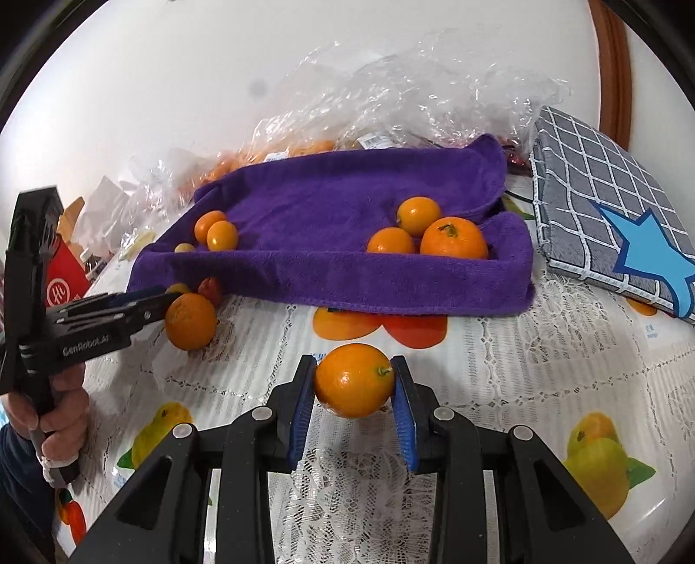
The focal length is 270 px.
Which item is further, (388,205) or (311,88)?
(311,88)

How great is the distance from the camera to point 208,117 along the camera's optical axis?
403 mm

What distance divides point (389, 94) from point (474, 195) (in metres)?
0.22

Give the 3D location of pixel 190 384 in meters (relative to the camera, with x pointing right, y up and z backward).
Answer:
(-0.109, -0.060, -0.149)

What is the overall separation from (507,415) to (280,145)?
1.464ft

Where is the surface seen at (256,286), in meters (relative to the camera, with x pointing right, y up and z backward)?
(-0.069, 0.006, -0.184)

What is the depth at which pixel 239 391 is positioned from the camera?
142 mm

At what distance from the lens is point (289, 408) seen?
79 mm

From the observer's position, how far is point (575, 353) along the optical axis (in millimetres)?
117

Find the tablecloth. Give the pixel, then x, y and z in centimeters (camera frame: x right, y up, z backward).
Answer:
(500,369), at (8.0, -4.0, -12.5)

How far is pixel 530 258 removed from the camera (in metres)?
0.13

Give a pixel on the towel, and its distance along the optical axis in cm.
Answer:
(348, 208), 25.2 cm

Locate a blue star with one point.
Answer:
[610, 215]

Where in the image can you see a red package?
[63, 278]

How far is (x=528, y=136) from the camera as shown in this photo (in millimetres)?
224

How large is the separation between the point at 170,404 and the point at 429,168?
33.1cm

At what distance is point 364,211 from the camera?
24.2cm

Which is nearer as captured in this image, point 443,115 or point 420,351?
point 420,351

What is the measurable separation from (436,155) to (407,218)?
0.14 meters

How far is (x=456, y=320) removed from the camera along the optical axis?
0.15 metres

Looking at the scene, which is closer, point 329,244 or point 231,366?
point 231,366
